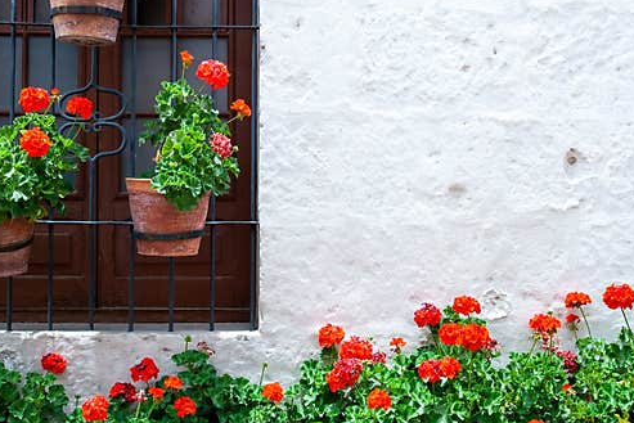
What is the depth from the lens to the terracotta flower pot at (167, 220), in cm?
241.0
